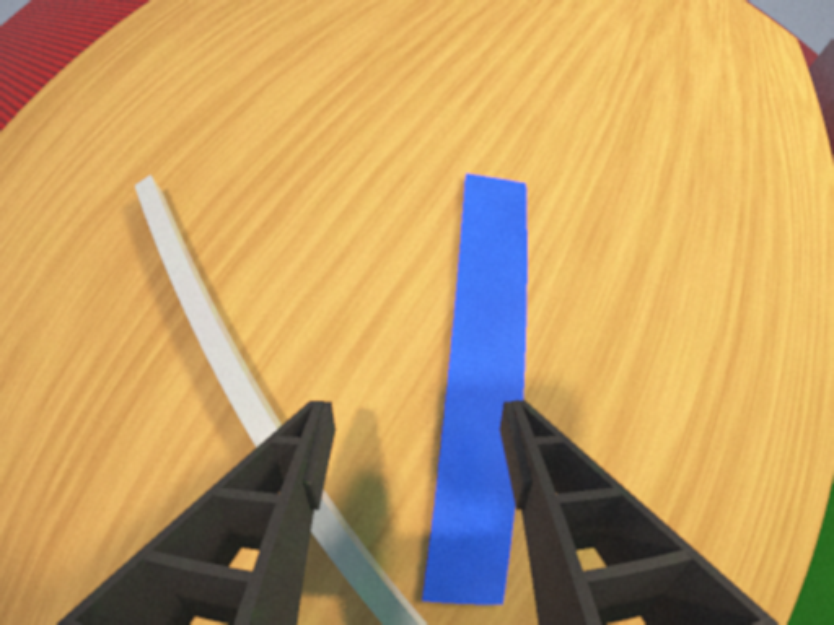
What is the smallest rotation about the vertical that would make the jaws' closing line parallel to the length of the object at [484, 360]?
83 deg.

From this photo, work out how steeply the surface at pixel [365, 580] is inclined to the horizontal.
0 deg.

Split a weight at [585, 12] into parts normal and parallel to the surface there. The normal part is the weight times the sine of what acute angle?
90 deg.

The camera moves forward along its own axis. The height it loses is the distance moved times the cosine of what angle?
21 deg.

